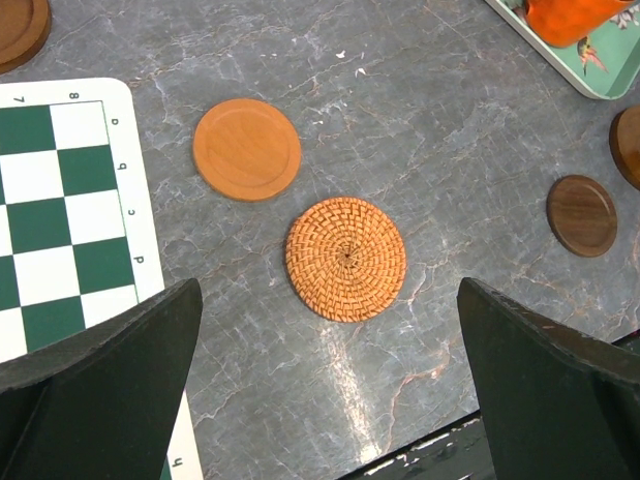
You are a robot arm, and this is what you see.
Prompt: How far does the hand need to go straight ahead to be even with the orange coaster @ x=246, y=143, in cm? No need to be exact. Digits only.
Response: 22

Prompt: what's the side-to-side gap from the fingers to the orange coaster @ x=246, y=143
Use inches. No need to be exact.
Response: 3 to the left

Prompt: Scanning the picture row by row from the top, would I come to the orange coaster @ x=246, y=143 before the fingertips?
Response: yes

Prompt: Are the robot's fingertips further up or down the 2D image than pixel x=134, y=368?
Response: up

